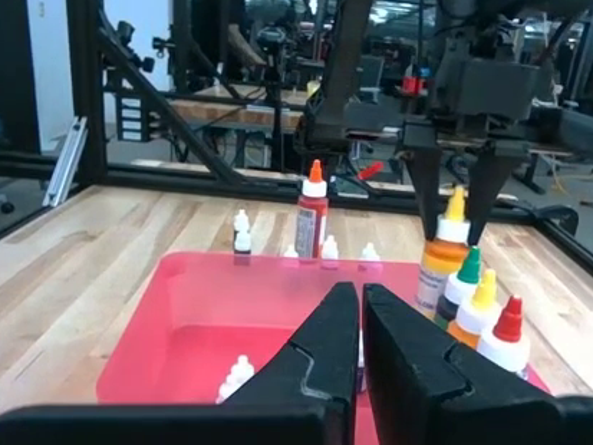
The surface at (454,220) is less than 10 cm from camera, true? No.
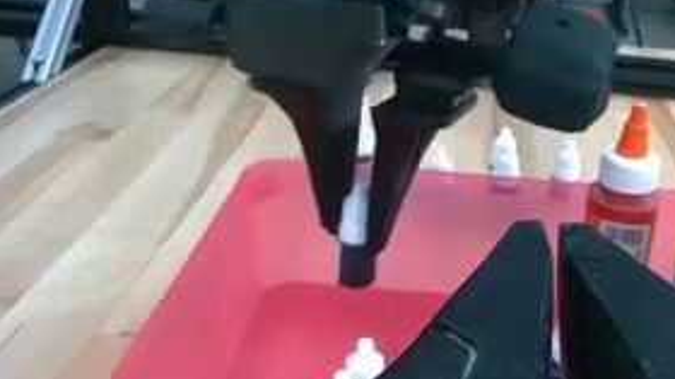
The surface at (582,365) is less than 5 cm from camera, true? No.
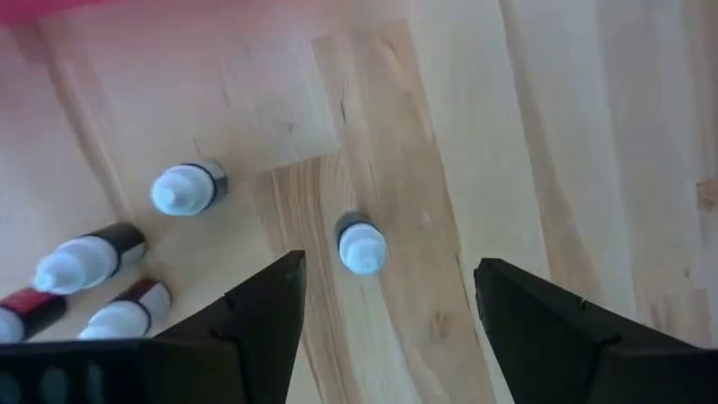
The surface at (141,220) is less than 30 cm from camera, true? Yes.
